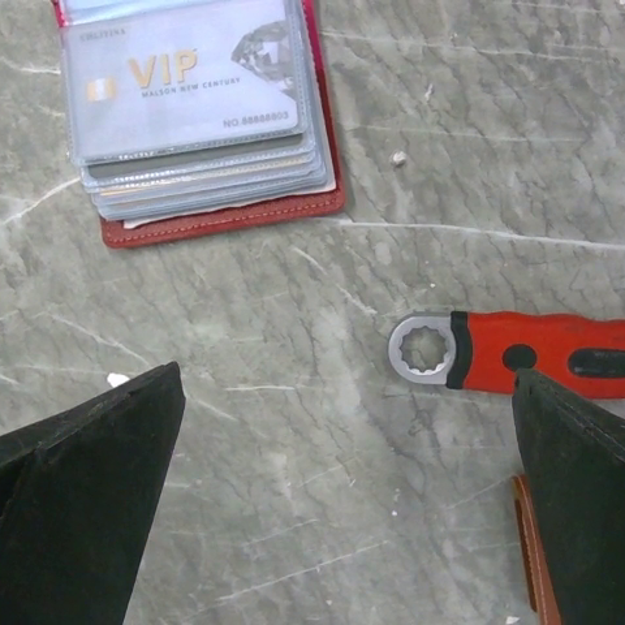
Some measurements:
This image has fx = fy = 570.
Q1. Could you work out how far sideways the hand must move to line up with the red-handled wrench at 585,357?
A1. The lateral move that lines the hand up with the red-handled wrench at 585,357 is 9.7 centimeters to the right.

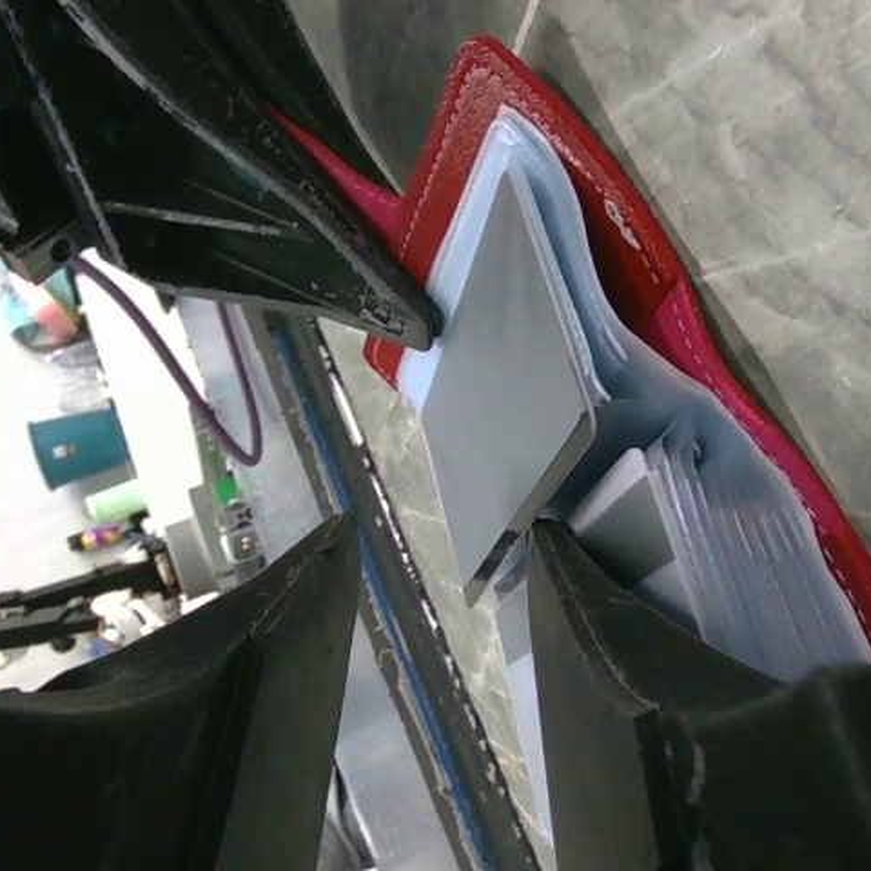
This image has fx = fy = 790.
Q2. Could you work out how far sideways the hand must move to line up with the grey card at 507,363?
A2. The lateral move that lines the hand up with the grey card at 507,363 is 1.2 centimeters to the right.

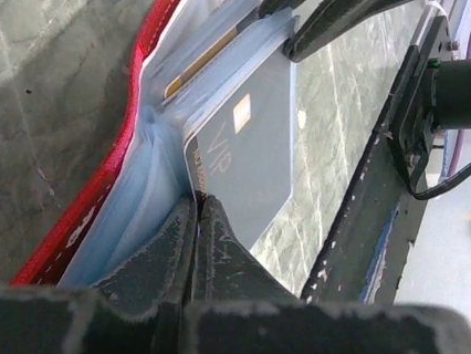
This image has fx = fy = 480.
Q3. Could you work out how far sideways the hand must move to line up with the red card holder at 107,179?
A3. The lateral move that lines the hand up with the red card holder at 107,179 is 2.4 centimeters to the left.

